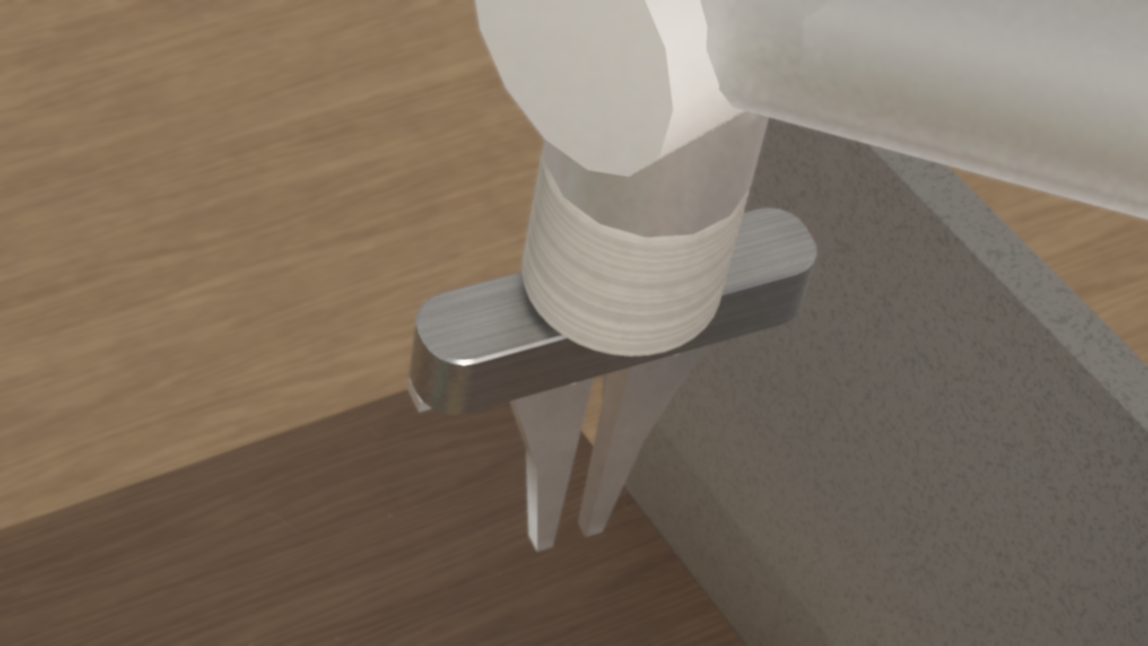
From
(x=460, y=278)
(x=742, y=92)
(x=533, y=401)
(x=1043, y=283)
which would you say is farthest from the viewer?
(x=460, y=278)

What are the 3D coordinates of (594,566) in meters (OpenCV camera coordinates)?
(0.009, 0.106, 1.287)

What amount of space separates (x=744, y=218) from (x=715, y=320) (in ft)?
0.108

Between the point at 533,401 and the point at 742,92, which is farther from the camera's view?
the point at 533,401

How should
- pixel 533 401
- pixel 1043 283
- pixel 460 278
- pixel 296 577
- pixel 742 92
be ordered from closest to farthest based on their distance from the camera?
pixel 742 92
pixel 533 401
pixel 1043 283
pixel 296 577
pixel 460 278

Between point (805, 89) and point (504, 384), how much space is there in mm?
182

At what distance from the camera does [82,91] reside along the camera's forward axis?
298.1 cm

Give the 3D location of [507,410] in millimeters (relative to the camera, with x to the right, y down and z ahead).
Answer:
(-31, 40, 1360)

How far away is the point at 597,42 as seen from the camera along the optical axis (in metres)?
0.729

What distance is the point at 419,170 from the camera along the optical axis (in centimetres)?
289.6

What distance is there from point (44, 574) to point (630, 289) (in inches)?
21.20

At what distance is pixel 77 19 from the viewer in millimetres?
3073

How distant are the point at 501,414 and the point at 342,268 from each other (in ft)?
4.729

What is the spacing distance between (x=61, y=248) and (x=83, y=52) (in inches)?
12.25

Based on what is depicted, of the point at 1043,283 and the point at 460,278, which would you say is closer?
the point at 1043,283

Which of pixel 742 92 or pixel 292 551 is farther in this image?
pixel 292 551

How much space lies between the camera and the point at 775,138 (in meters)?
1.202

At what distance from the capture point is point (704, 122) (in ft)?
2.409

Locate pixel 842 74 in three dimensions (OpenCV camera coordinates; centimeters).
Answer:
(6.2, -5.7, 68.4)

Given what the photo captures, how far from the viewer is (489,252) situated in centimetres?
280.5

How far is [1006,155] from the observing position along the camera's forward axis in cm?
65.7

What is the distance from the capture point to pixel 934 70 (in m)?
0.661

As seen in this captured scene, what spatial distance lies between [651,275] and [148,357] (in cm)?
192.3
